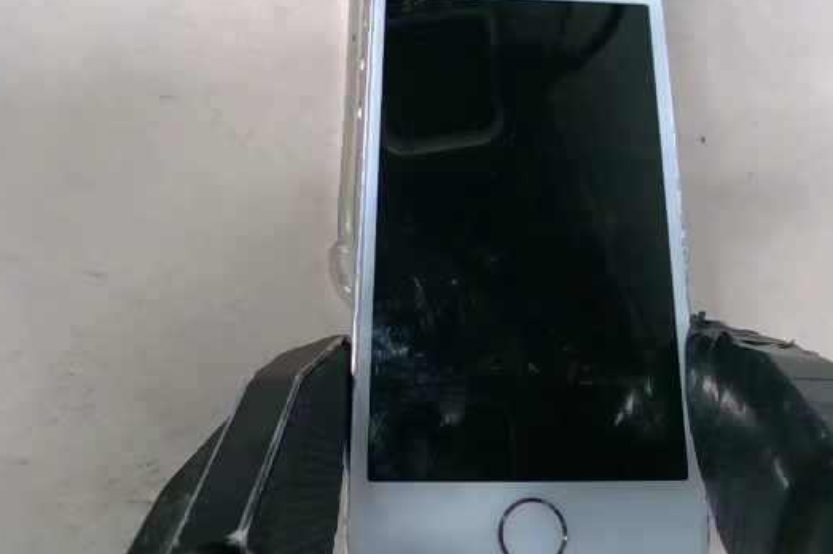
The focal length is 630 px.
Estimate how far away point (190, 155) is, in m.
0.12
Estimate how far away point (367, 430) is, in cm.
9.2
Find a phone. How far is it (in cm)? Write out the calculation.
Pixel: (523, 459)
Edge pixels: (359, 263), (682, 258)
Apparent span = sqrt((682 - 359)^2 + (263 - 258)^2) = 323 px
Physical span: about 5.2 cm
Depth = focal length * physical span / apparent span = 630 * 5.2 / 323 = 10.1 cm
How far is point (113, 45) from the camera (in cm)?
12.1
